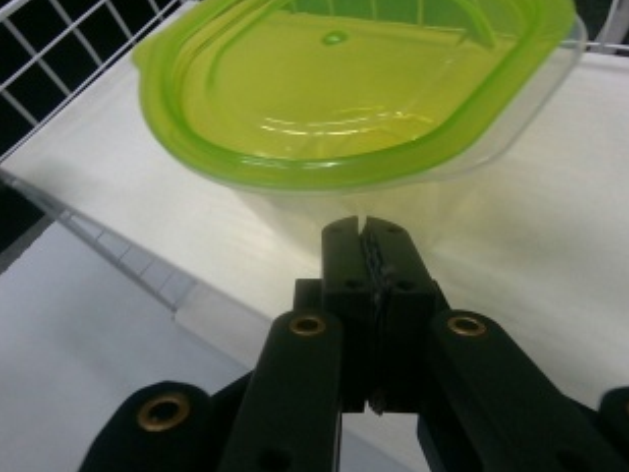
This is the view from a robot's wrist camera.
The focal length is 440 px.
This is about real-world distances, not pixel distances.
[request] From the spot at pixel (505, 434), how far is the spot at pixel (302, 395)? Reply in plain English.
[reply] The distance separating the spot at pixel (505, 434) and the spot at pixel (302, 395) is roughly 0.023 m.
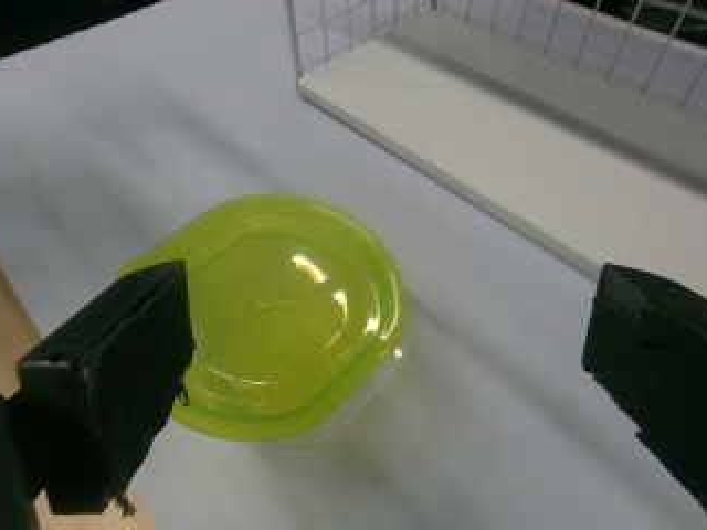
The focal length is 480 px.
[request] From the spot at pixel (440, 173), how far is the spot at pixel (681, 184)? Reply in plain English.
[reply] The distance separating the spot at pixel (440, 173) and the spot at pixel (681, 184) is roughly 0.136 m.
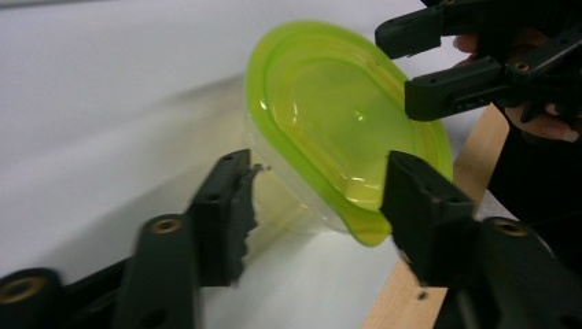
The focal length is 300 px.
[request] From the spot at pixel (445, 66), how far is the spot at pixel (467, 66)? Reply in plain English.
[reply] The distance separating the spot at pixel (445, 66) and the spot at pixel (467, 66) is roughly 0.257 m.
